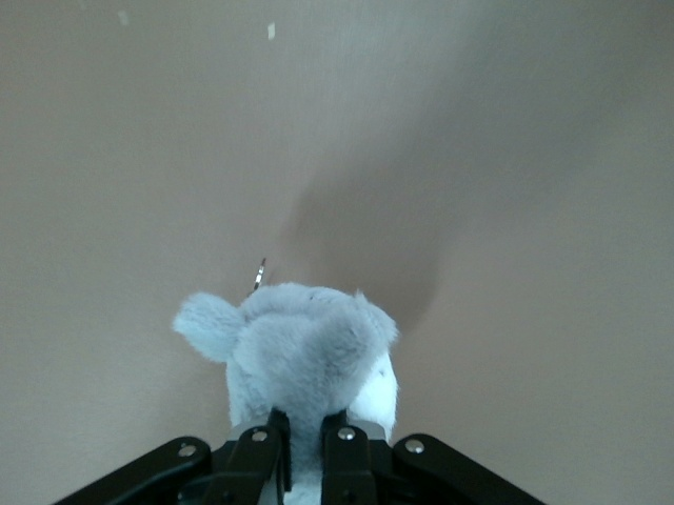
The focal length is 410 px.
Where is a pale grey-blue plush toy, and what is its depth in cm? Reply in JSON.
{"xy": [302, 349], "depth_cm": 13.4}
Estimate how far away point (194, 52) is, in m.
0.240
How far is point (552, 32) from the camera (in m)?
0.239
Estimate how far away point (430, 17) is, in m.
0.238
